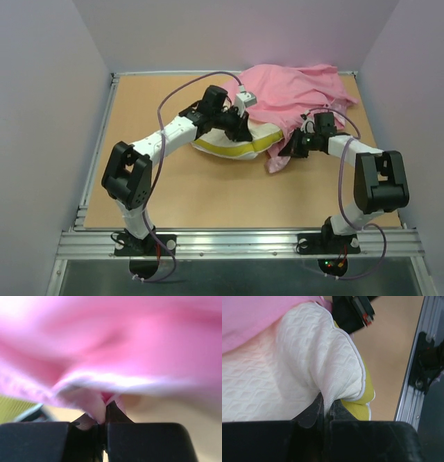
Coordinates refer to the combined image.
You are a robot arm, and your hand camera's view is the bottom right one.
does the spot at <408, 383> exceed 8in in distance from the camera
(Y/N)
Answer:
Y.
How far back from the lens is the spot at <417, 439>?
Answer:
About 31mm.
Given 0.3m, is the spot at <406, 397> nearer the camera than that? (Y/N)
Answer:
N.
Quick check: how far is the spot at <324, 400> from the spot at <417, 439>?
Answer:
About 88mm.
